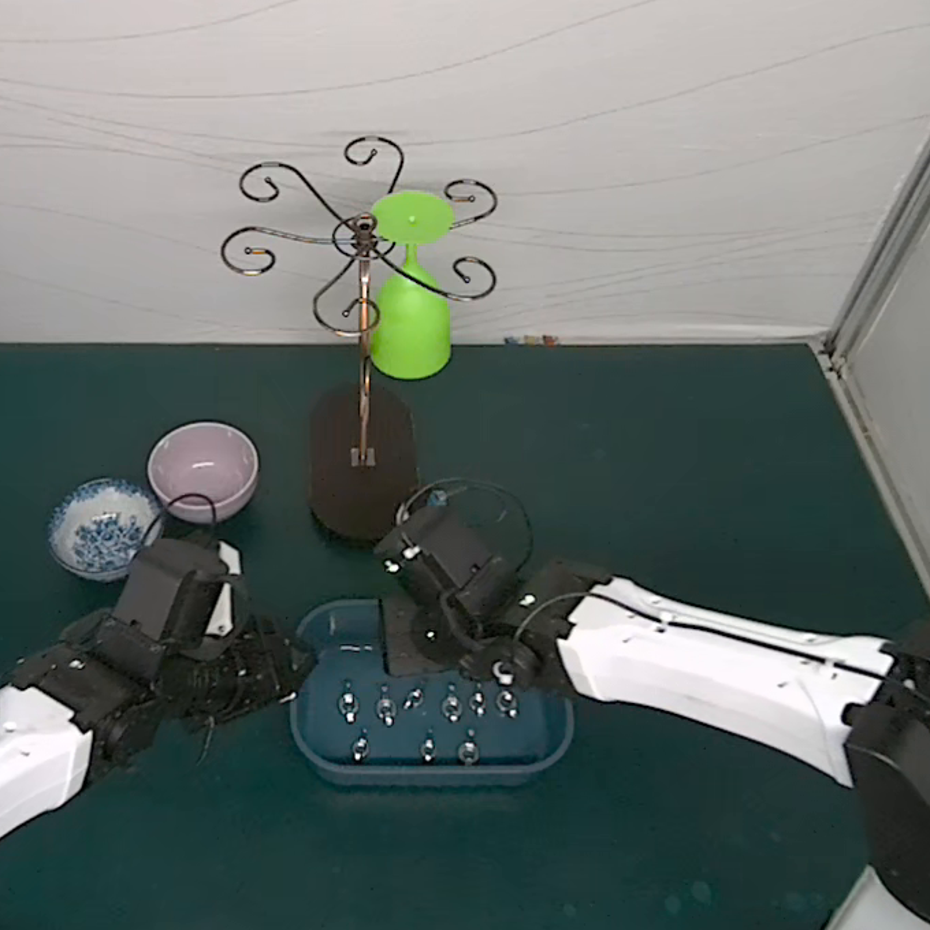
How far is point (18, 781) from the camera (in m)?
0.54
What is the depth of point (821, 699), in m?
0.49
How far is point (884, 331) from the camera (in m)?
1.20
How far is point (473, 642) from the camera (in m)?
0.68
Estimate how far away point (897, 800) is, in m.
0.46
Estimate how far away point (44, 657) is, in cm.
62.7
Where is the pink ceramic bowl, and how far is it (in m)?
(200, 471), 1.070 m
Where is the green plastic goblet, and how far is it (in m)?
(410, 324), 0.949 m
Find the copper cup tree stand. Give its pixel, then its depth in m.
(364, 447), 1.091 m
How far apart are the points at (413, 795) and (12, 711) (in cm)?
44.0
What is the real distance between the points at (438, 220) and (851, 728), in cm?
55.4
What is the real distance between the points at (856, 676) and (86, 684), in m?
0.43
